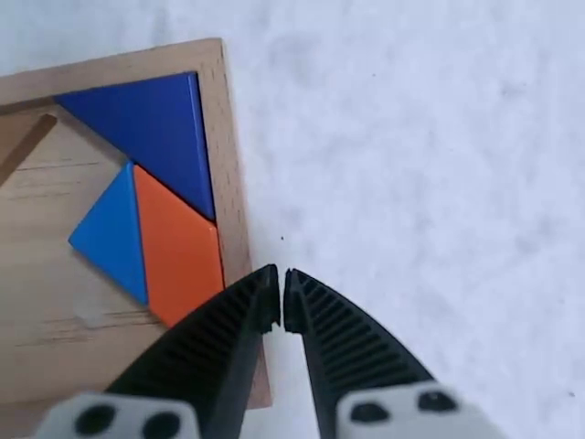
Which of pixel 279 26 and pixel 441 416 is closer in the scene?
pixel 441 416

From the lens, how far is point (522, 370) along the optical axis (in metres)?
0.14

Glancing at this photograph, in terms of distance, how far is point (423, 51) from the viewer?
5.48 inches

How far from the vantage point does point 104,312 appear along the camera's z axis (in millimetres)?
143

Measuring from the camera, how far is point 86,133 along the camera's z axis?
14.3 centimetres

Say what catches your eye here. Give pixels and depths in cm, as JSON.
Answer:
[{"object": "tray", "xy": [219, 137], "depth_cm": 13.3}]

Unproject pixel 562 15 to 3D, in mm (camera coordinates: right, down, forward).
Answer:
(87, -68, 137)

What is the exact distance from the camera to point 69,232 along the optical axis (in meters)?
0.14

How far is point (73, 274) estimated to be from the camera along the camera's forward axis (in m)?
0.14

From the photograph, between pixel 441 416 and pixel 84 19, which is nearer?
pixel 441 416

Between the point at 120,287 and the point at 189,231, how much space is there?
0.03 metres

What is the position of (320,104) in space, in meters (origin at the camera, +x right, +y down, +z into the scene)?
(0.006, -0.039, 0.141)

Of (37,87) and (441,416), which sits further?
(37,87)

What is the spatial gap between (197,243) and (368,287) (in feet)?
0.19

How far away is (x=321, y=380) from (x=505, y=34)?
4.94 inches

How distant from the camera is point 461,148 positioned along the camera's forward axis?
5.44 inches

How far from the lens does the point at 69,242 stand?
0.471 ft

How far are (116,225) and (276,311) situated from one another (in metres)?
0.06
